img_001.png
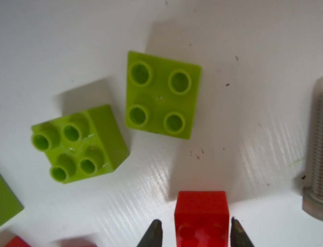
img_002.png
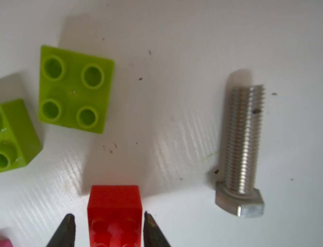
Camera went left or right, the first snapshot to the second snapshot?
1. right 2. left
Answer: 1.
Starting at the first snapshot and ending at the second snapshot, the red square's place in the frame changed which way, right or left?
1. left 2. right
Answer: 1.
